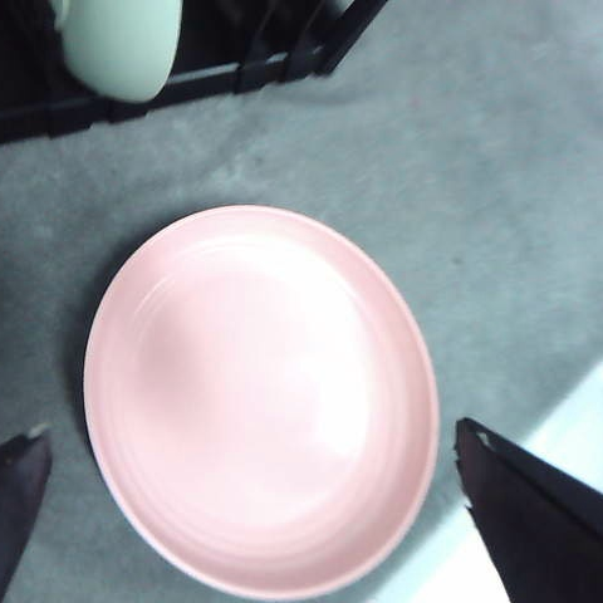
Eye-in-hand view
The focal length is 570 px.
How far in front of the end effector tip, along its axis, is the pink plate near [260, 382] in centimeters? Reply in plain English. About 18.0 cm.
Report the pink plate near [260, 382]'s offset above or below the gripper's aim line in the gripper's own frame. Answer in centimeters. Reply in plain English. Go 8.4 cm down.
